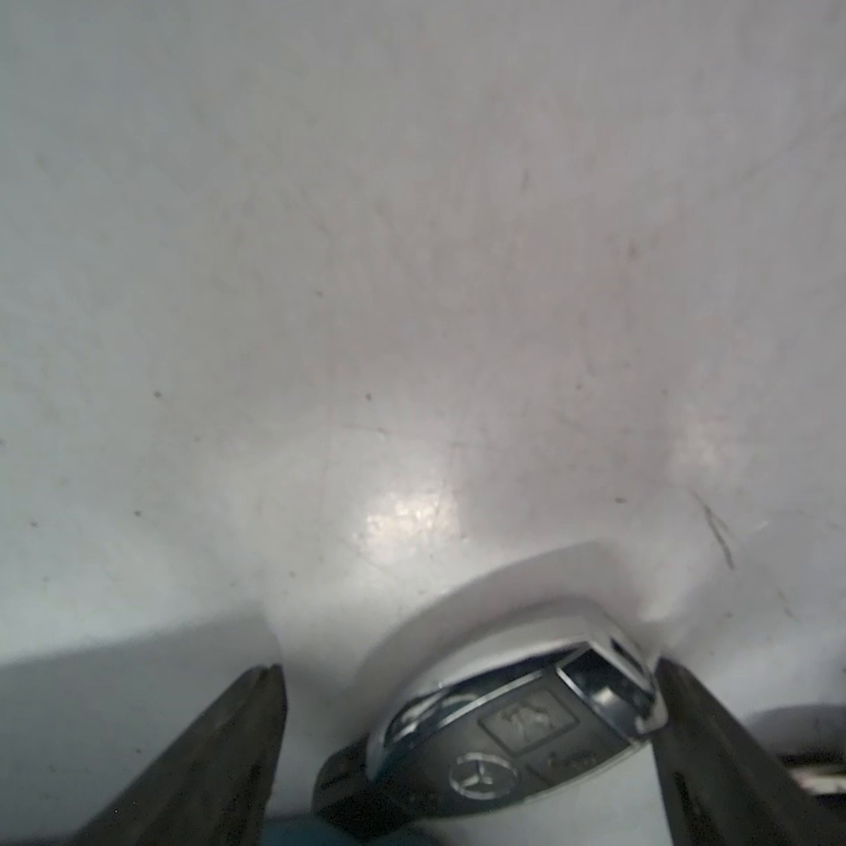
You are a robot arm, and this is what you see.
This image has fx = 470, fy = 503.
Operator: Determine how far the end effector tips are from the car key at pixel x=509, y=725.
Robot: about 1.4 cm
